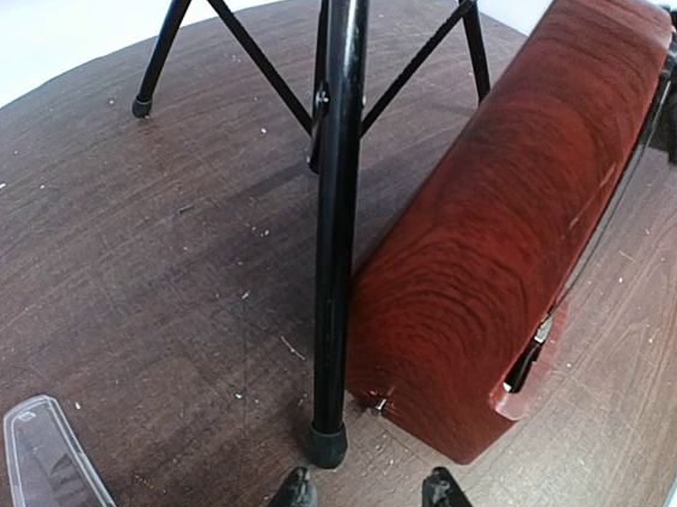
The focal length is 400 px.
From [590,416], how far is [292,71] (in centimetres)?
40.7

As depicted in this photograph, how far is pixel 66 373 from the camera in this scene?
19.4 centimetres

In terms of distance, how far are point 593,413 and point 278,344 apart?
7.80 inches

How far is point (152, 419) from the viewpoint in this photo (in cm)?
18.7

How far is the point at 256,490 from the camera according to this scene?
171 mm

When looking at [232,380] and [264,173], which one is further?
[264,173]

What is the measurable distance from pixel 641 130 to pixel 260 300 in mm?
208

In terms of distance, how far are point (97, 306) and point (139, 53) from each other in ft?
1.17

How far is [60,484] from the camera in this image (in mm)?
157

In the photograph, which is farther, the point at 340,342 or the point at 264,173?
the point at 264,173

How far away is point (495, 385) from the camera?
0.14 m

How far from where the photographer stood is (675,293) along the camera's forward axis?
263 mm

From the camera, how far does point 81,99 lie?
1.176 feet

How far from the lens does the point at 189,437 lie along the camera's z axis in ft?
0.60

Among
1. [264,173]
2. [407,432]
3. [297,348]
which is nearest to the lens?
[407,432]

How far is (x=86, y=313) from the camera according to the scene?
21.8 centimetres

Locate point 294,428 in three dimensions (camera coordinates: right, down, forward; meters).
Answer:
(-0.023, 0.089, 0.191)

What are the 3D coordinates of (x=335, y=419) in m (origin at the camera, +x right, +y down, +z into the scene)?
(-0.002, 0.072, 0.166)

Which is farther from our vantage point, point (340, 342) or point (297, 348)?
point (297, 348)

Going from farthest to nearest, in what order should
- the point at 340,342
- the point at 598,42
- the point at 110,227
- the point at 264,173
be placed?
the point at 264,173 → the point at 110,227 → the point at 340,342 → the point at 598,42

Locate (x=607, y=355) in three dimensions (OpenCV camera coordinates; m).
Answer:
(0.182, 0.068, 0.225)

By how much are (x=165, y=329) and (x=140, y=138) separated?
0.629 feet

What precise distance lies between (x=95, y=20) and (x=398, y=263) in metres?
0.53
